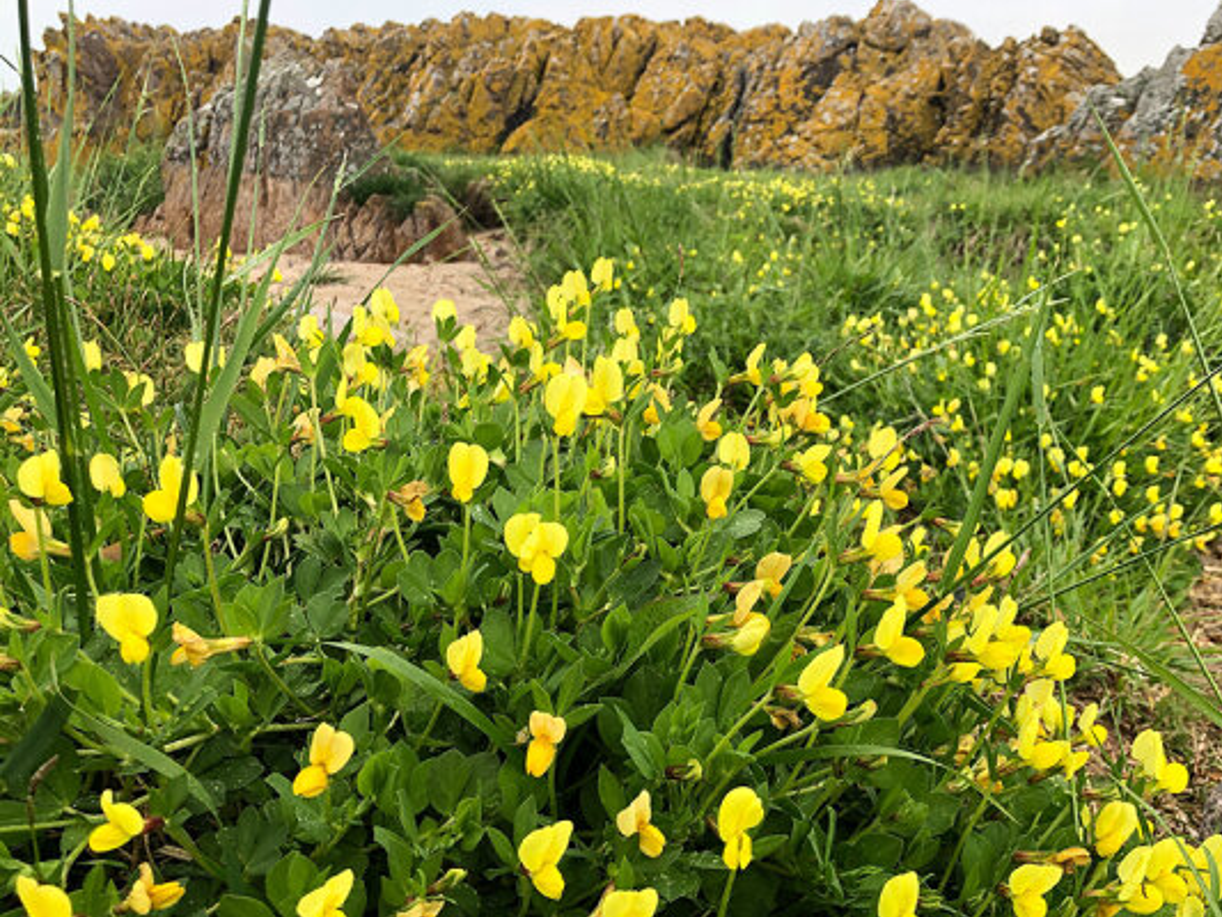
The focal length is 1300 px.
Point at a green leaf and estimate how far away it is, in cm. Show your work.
Location: (427, 686)
Opposite edges: (333, 643), (510, 739)
Size in the image = √((510 - 333)² + (739 - 643)²) = 201 px
Physical size ≈ 5.6 cm
Depth = focal length · physical size / size in the image = 1300 · 5.6 / 201 = 36.2 cm
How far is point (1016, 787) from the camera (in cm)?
40.7
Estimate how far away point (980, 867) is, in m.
0.388
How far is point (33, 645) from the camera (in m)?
0.358
